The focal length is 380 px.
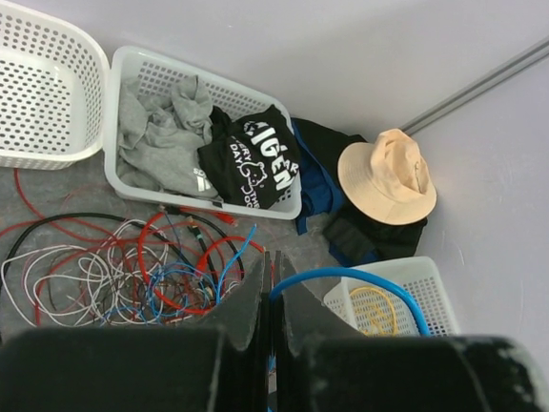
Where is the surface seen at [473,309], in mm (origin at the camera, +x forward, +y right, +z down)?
(847, 459, 239)

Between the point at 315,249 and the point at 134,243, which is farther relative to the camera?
the point at 315,249

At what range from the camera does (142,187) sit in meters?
0.610

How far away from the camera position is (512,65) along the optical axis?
31.89 inches

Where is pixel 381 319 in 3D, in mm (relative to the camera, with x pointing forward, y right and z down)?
(867, 252, 265)

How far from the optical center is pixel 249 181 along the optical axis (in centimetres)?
65.0

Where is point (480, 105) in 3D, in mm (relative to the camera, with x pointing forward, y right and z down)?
(876, 488, -238)

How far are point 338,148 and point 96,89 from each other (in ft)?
1.806

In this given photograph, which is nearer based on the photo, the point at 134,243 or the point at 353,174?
the point at 134,243

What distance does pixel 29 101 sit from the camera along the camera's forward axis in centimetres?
57.7

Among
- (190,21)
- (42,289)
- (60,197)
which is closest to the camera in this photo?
(42,289)

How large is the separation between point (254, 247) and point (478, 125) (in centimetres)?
60.5

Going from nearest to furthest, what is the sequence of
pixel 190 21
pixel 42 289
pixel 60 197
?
pixel 42 289, pixel 60 197, pixel 190 21

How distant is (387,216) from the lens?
84.5 centimetres

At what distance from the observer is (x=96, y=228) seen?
57.2 cm

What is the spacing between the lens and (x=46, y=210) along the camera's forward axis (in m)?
0.541

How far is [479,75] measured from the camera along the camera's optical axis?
0.850m

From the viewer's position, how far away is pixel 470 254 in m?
0.865

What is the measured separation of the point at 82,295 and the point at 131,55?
0.380m

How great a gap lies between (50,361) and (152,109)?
66.4cm

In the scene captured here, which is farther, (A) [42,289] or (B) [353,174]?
(B) [353,174]

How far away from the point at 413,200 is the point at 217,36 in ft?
1.774

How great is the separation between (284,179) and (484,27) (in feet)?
1.578
